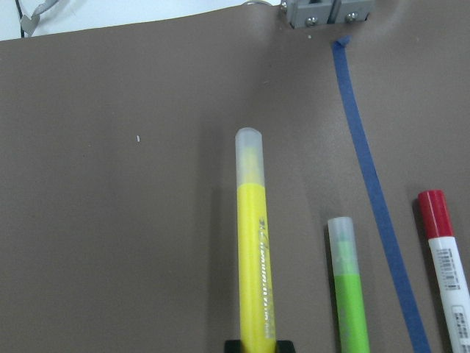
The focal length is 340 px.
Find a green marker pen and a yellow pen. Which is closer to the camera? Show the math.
Green marker pen: pixel (349, 303), depth ≈ 20.2 cm
Yellow pen: pixel (257, 305), depth ≈ 15.6 cm
Compare the depths: 15.6 < 20.2
Closer: yellow pen
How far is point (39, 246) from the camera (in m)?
0.230
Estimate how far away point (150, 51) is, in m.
0.282
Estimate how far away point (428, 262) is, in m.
0.219
